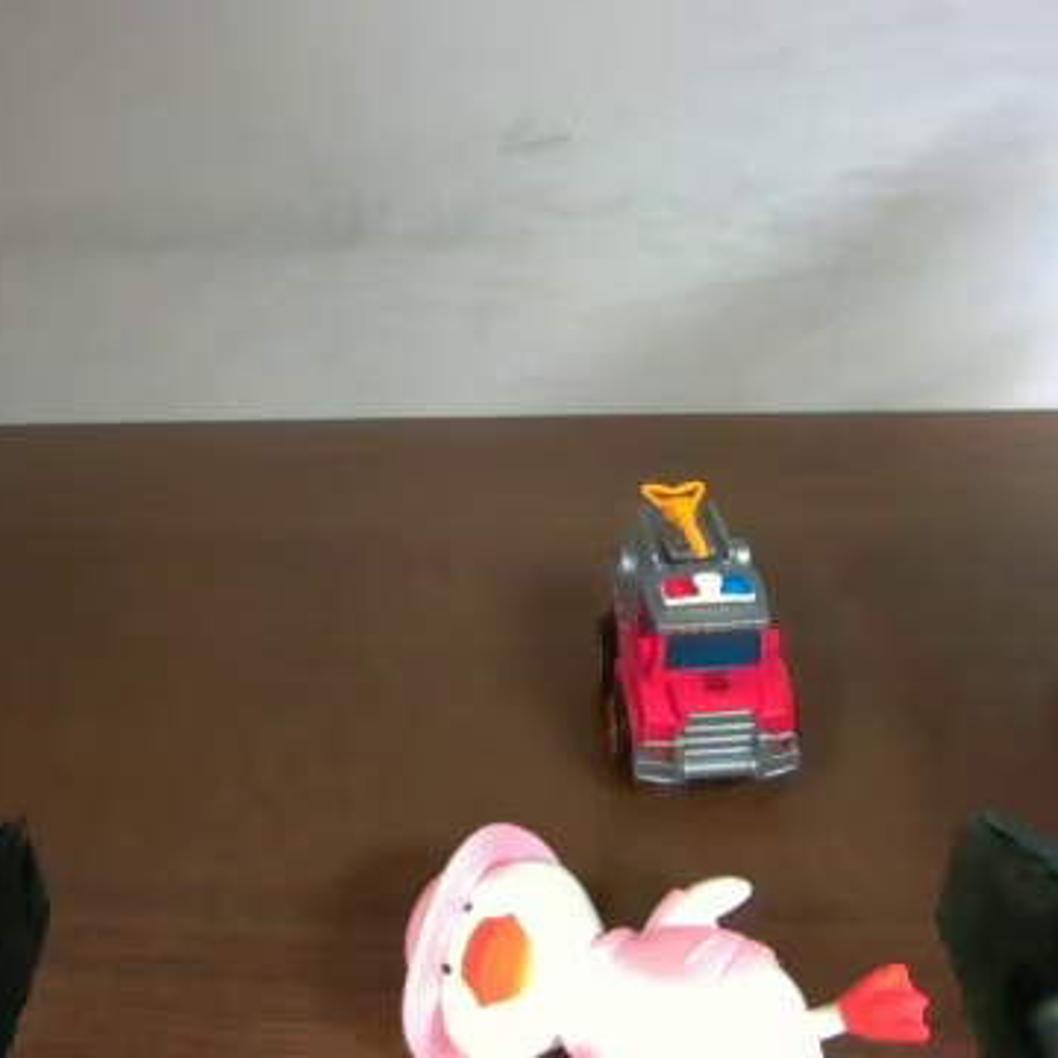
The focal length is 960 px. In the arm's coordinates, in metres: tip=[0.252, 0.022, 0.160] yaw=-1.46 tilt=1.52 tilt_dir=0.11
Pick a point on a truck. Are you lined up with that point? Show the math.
Truck: at (695, 680)
Spot straight below the gripper: below the picture
Error right in the picture ≈ 0.061 m
Error up in the picture ≈ 0.193 m
Picture right, in the arm's axes = (cos(yaw), sin(yaw)) = (cos(-1.46), sin(-1.46)) = (0.111, -0.994)
Picture up, in the arm's axes = (-sin(yaw), cos(yaw)) = (0.994, 0.111)
Move = error right * picture right + error up * picture up = 0.061 * (0.111, -0.994) + 0.193 * (0.994, 0.111) = (0.199, -0.039) m
New position = tip + move = (0.252, 0.022) + (0.199, -0.039) = (0.451, -0.017) m
Length of the move = sqrt(0.199^2 + (-0.039)^2) = 0.203 m
Lined up (within 0.02 m)? 0.203 >= 0.02, so no
